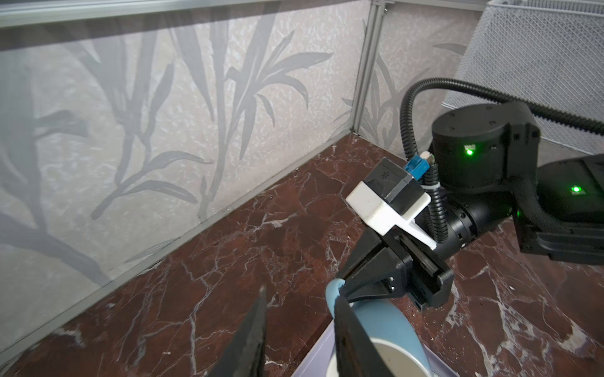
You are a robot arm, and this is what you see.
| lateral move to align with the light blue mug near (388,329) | 0.071 m right |
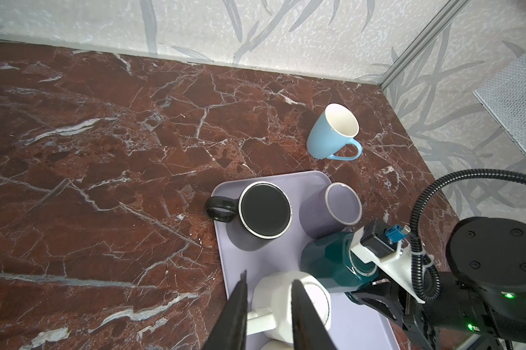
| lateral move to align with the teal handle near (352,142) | 0.176 m right |
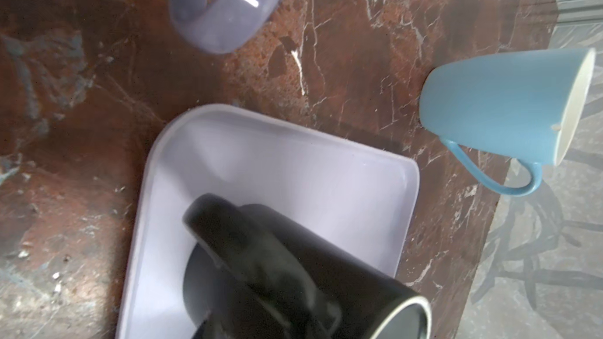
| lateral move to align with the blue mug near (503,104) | 0.188 m right |
